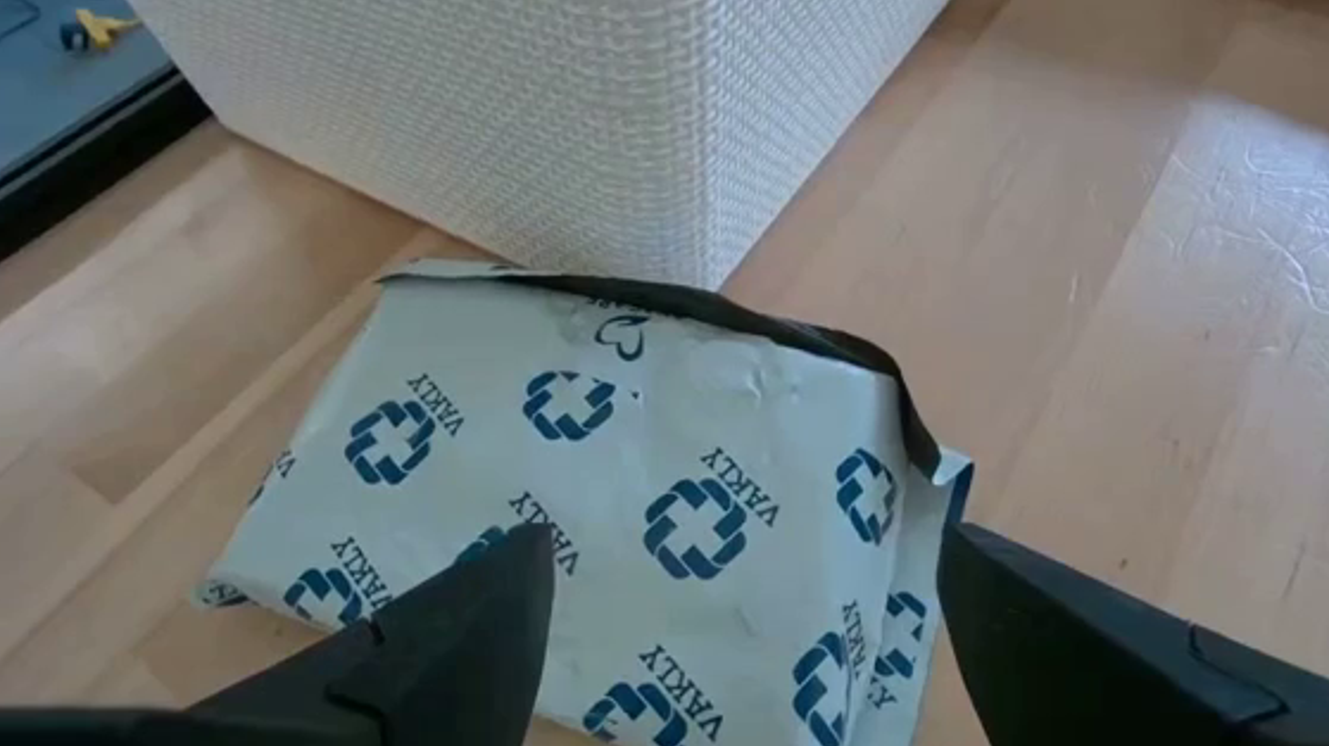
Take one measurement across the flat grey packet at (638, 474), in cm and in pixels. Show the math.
Actual span: about 11.7 cm
Edges: (547, 716), (708, 294)
Span in pixels = sqrt((708 - 547)^2 + (716 - 294)^2) = 452 px
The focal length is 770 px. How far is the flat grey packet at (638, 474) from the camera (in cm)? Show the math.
Distance from the camera = focal length * actual span / span in pixels = 770 * 11.7 / 452 = 19.9 cm
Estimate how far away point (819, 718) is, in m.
0.165
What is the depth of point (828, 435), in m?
0.194
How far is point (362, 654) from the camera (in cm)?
6.7
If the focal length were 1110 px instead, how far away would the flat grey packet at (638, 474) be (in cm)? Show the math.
Distance from the camera = focal length * actual span / span in pixels = 1110 * 11.7 / 452 = 28.7 cm
